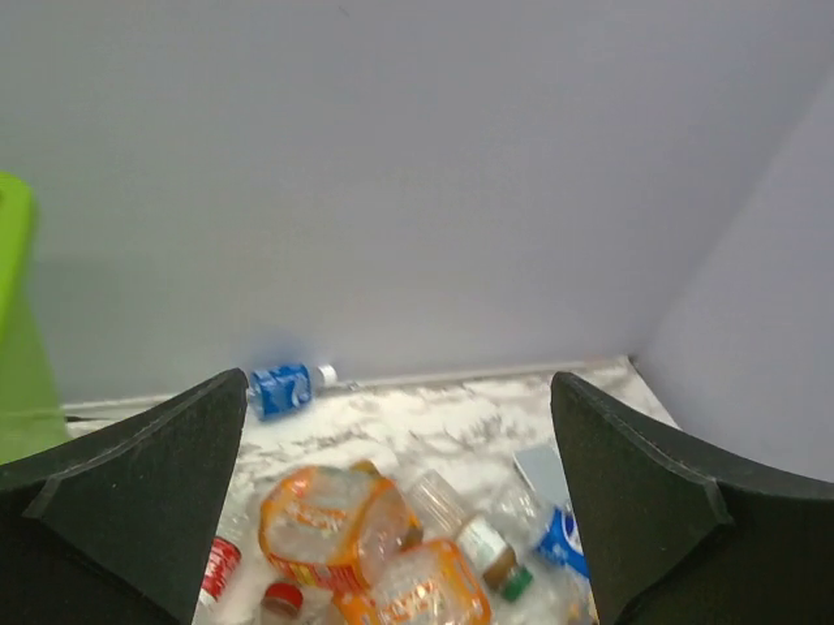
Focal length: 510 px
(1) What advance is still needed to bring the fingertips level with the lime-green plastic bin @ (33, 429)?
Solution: around 8.5 centimeters
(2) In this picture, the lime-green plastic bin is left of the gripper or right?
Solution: left
